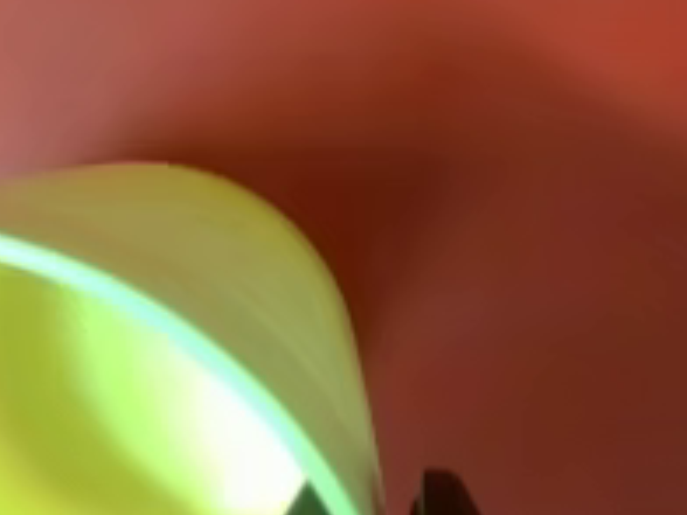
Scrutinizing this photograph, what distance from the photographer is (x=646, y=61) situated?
16.0cm

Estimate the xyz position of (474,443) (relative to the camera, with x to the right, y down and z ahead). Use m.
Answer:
(0.020, 0.027, 0.173)

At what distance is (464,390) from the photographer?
17.1cm

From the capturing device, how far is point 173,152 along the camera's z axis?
0.531 ft

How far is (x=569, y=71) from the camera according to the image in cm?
16.0

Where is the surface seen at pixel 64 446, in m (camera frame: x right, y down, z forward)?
(-0.035, 0.024, 0.151)

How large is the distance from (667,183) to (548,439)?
0.138ft

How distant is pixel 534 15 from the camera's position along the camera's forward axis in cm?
15.8

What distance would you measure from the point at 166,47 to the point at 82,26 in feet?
0.039

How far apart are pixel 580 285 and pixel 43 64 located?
83 millimetres

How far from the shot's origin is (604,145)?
0.163m

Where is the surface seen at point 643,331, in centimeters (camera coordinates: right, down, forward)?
(4.5, 1.1, 17.0)

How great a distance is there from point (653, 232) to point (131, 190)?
0.248ft

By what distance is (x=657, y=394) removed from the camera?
17.2cm

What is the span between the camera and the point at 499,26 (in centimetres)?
15.9

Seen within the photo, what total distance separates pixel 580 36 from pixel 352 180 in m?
0.039

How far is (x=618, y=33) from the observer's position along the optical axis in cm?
15.9
